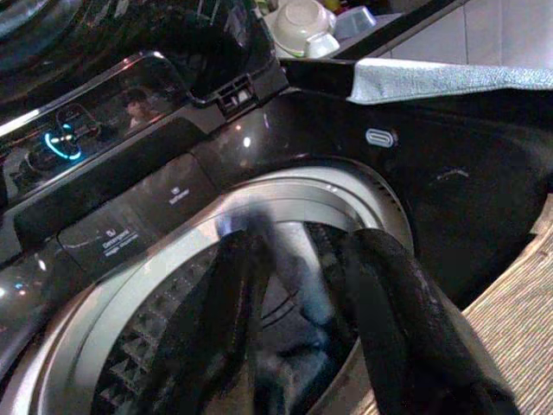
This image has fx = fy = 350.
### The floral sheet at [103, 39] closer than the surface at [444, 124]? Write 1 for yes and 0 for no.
no floral sheet visible

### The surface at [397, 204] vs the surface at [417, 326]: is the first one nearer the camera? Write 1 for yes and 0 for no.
0

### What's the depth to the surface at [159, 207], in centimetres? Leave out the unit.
46.2

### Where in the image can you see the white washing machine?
not found

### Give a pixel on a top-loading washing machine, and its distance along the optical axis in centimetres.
[286, 148], 48.4 centimeters

